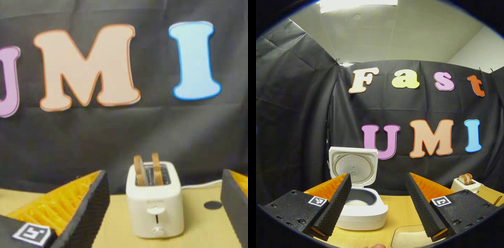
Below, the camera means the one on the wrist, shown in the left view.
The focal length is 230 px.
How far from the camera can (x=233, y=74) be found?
2.404 ft

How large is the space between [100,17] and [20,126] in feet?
1.81

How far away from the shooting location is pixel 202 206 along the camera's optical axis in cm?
62.2

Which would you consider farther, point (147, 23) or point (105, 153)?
point (105, 153)

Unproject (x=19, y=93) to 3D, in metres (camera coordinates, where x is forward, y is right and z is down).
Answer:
(0.807, -0.403, -0.113)

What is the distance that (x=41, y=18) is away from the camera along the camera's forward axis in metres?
0.74

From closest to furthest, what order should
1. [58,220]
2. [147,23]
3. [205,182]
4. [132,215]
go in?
[58,220] < [132,215] < [147,23] < [205,182]

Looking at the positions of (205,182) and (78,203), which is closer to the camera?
(78,203)

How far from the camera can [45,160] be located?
86.9 centimetres

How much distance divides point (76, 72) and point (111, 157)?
36.6 cm

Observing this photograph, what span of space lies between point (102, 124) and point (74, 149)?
0.16 meters

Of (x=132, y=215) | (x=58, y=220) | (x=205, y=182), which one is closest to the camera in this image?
(x=58, y=220)

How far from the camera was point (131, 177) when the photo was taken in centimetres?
55.2

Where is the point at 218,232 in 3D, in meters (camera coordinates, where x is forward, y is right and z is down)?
(0.484, 0.212, 0.324)

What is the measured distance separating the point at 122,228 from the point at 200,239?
0.20 meters

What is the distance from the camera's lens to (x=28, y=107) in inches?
32.24

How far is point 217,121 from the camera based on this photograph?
0.76 metres

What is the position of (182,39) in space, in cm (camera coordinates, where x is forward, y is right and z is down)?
(72.3, 19.9, -32.9)

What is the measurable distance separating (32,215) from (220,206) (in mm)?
633

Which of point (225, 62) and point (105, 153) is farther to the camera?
point (105, 153)

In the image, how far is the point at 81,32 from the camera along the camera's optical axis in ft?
2.44

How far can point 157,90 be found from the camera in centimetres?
78.0

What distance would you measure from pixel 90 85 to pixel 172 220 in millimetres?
548
